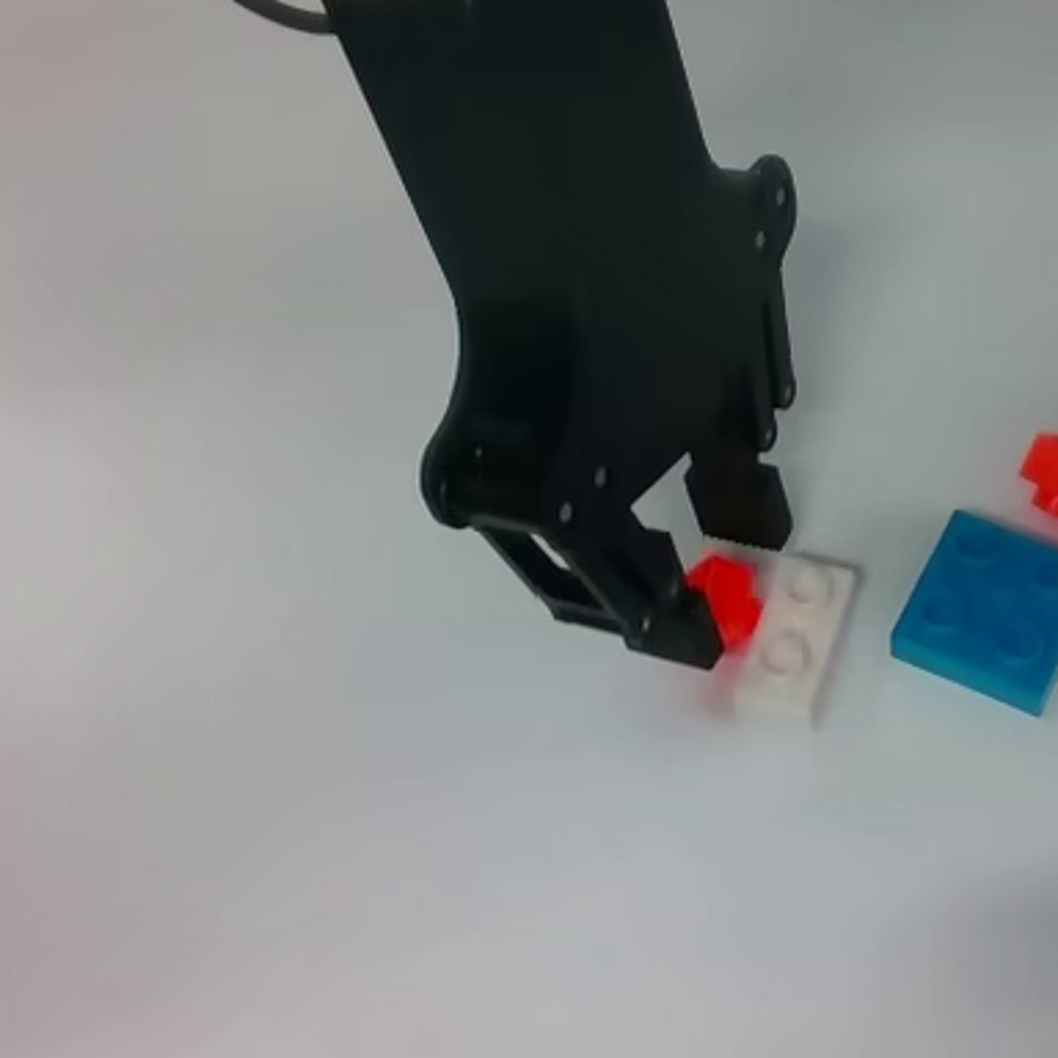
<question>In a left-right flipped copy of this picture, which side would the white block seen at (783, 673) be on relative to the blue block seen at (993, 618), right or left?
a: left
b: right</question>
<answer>b</answer>
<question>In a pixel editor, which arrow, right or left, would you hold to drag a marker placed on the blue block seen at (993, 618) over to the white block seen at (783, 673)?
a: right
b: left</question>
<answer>b</answer>
